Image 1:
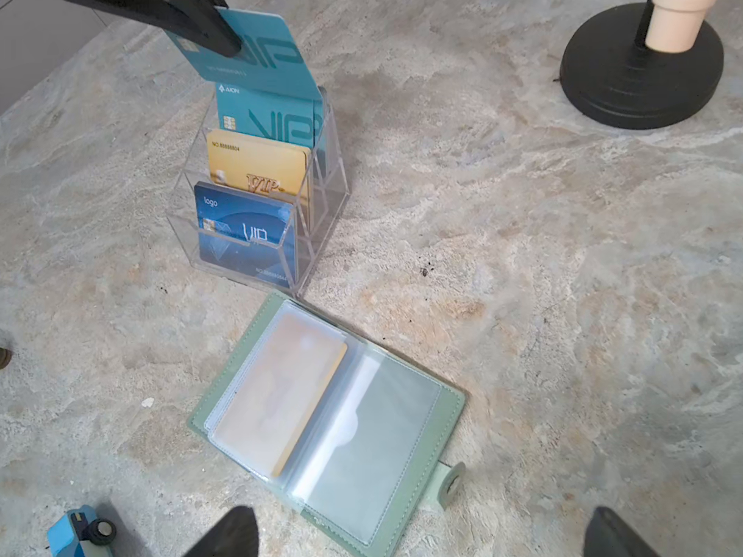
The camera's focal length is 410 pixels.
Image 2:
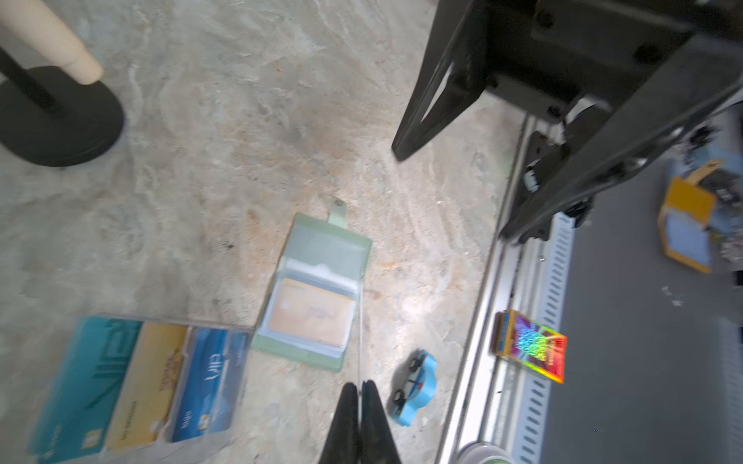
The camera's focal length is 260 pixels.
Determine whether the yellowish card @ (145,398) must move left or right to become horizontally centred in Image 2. right
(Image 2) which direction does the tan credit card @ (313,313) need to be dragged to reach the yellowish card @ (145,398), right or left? left
